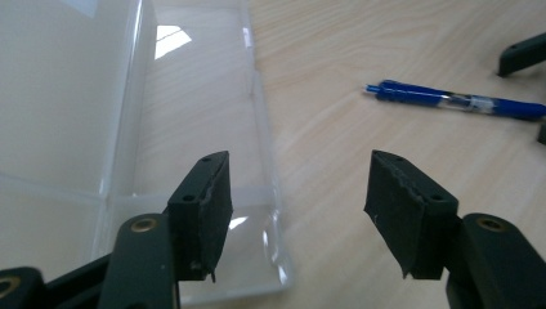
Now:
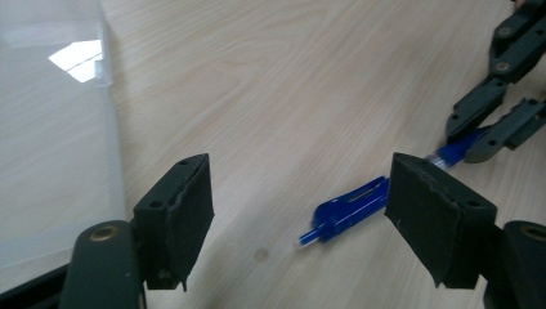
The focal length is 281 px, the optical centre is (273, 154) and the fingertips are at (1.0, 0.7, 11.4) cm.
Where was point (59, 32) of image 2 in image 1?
[207, 17]
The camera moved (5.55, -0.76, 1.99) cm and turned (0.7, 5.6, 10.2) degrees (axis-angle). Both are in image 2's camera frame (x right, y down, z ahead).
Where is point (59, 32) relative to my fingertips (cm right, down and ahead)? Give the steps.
Same point in image 1: (207, 17)
Lens distortion: small
Without the rotation = (207, 17) rotated by (-0.7, -5.6, -10.2) degrees = (154, 33)
Disparity in x = 154 − 59 = 95 px
Pixels from centre = 154 − 273 = -119 px
Depth = (focal length × move right − pixels from centre × move ahead) ÷ disparity = (281 × 5.55 − (-119) × 1.99) ÷ 95 = (1559.55 − (-236.81)) ÷ 95 = 1796.36 ÷ 95 = 18.9 cm
Right of the camera = (x − centre x) × depth ÷ focal length = (59 − 273) × 18.9 ÷ 281 = -14.4 cm
Down from the camera = (y − centre y) × depth ÷ focal length = (32 − 154) × 18.9 ÷ 281 = -8.2 cm
Offset = (right, down, depth) − fingertips = (-14.4, -8.2, 18.9) − (1.0, 0.7, 11.4) = (-15.4, -8.9, 7.5) cm
Between the fingers? no
